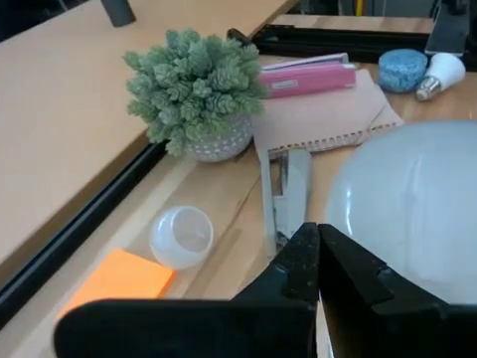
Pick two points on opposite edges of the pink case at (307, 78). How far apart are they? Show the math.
Physical span ≈ 3.9 cm
Endpoints: (306, 65), (310, 94)
Span in the image = √((310 - 306)² + (94 - 65)²) = 29 px
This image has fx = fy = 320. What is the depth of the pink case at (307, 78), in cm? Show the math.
Distance from the camera = focal length × physical span / span in the image = 320 × 3.9 / 29 = 43.0 cm
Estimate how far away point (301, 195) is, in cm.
30.6
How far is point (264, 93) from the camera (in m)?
0.352
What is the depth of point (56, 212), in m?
0.381
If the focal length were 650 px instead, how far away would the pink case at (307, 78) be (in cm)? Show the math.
Distance from the camera = focal length × physical span / span in the image = 650 × 3.9 / 29 = 87.4 cm
